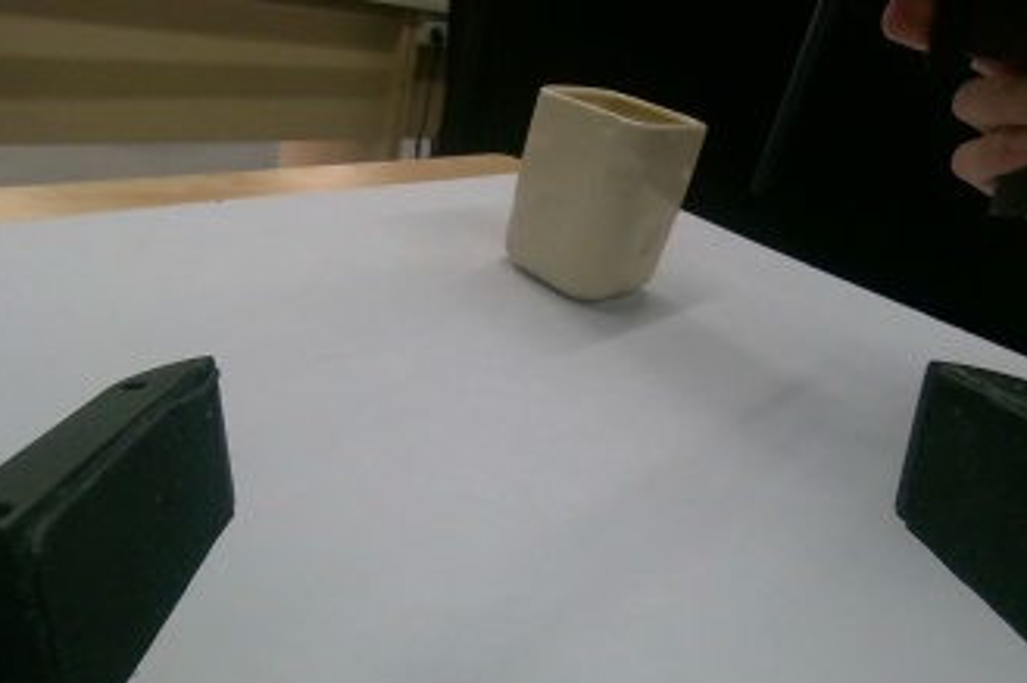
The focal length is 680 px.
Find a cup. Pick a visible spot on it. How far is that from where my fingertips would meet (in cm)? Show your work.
Where the fingertips would meet: at (553, 386), depth ≈ 11.2 cm
Cup: at (610, 154), depth ≈ 36.3 cm
Ahead = object depth − fingertip depth = 36.3 − 11.2 = 25.1 cm
Right of the fingertips ≈ 5.3 cm
Down from the fingertips ≈ -12.0 cm
Straight-line distance = √(ahead² + right² + down²) = √(25.1² + 5.3² + (-12.0)²) = 28.3 cm
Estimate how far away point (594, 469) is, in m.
0.280
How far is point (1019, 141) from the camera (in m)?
0.263
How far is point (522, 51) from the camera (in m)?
1.393
